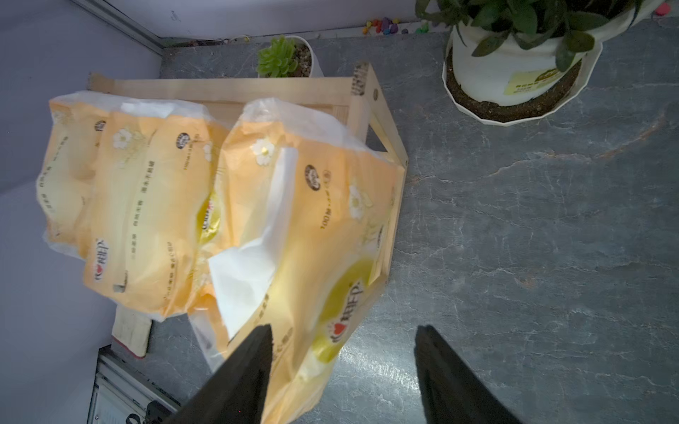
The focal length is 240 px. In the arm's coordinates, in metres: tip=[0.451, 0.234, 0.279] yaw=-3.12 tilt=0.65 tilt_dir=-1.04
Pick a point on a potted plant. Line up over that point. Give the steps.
Potted plant: pixel (515, 73)
Going straight down, the gripper lands at: (406, 261)
Gap right in the image ≈ 0.114 m
Gap up in the image ≈ 0.183 m
Image right, in the arm's axes = (cos(yaw), sin(yaw)) = (cos(-3.12), sin(-3.12)) = (-1.000, -0.022)
Image up, in the arm's axes = (-sin(yaw), cos(yaw)) = (0.022, -1.000)
Move = gap right * image right + gap up * image up = 0.114 * (-1.000, -0.022) + 0.183 * (0.022, -1.000) = (-0.110, -0.186) m
Goal = tip + move = (0.451, 0.234) + (-0.110, -0.186) = (0.341, 0.048) m
Distance to move = sqrt((-0.110)^2 + (-0.186)^2) = 0.216 m
Lined up before the move (within 0.02 m)? 0.216 >= 0.02, so no
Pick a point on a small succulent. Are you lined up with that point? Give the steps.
Small succulent: pixel (283, 57)
Going straight down, the gripper lands at: (406, 261)
Gap right in the image ≈ -0.143 m
Gap up in the image ≈ 0.254 m
Image right, in the arm's axes = (cos(yaw), sin(yaw)) = (cos(-3.12), sin(-3.12)) = (-1.000, -0.022)
Image up, in the arm's axes = (-sin(yaw), cos(yaw)) = (0.022, -1.000)
Move = gap right * image right + gap up * image up = -0.143 * (-1.000, -0.022) + 0.254 * (0.022, -1.000) = (0.149, -0.251) m
Goal = tip + move = (0.451, 0.234) + (0.149, -0.251) = (0.600, -0.017) m
Distance to move = sqrt(0.149^2 + (-0.251)^2) = 0.292 m
Lined up (within 0.02 m)? 0.292 >= 0.02, so no
